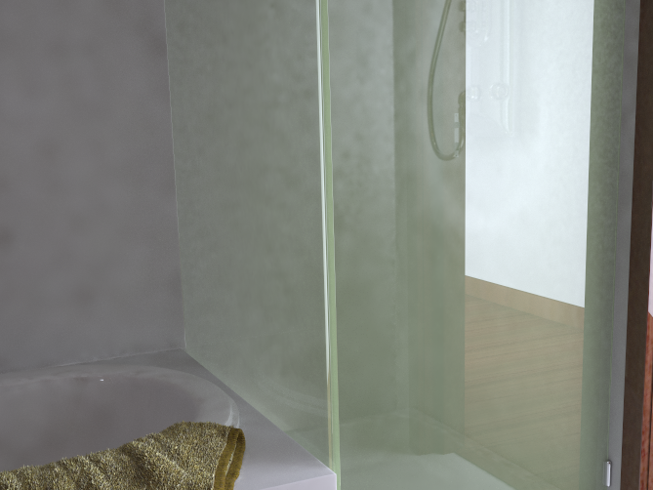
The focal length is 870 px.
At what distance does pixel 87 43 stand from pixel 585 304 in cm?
148

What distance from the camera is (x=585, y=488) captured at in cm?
209

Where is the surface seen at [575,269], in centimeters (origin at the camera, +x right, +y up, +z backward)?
(56, -6, -198)

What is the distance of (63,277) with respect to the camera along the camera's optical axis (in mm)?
2443

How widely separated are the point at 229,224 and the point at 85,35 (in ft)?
2.36

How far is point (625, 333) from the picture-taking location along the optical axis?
79.7 inches

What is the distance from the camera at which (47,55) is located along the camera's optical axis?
235 centimetres

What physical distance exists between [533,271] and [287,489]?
0.72 meters

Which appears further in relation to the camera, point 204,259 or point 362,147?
point 204,259

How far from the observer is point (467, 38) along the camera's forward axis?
1.77 meters

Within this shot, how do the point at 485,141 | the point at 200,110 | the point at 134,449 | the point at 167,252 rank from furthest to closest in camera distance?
the point at 167,252, the point at 200,110, the point at 485,141, the point at 134,449

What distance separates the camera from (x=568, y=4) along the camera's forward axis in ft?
6.15

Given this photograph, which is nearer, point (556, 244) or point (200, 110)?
point (556, 244)

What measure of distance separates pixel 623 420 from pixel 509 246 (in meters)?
0.53

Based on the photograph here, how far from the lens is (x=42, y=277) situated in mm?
2416

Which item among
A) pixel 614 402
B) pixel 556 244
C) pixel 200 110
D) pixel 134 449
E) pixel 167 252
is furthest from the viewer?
pixel 167 252

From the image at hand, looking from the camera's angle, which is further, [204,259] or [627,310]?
[204,259]

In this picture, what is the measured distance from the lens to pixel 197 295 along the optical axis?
2462 mm

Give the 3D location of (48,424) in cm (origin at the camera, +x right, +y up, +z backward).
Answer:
(-75, -48, -227)

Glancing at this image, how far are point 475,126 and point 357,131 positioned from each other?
0.27 meters

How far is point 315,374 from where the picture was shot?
1772 mm

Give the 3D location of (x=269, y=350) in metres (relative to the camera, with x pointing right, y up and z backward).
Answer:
(-0.13, -0.25, -1.99)

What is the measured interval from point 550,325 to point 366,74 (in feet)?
2.37
